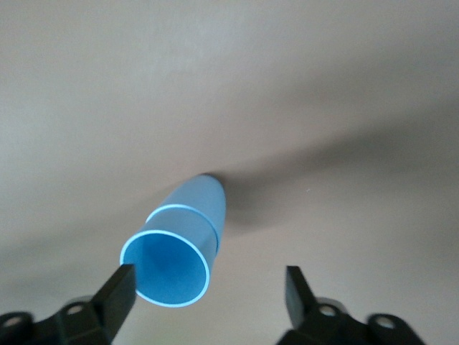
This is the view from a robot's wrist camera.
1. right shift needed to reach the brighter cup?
no
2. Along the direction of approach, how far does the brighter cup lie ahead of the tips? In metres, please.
0.048 m forward.
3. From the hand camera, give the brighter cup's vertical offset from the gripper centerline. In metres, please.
Should be 0.002 m up.
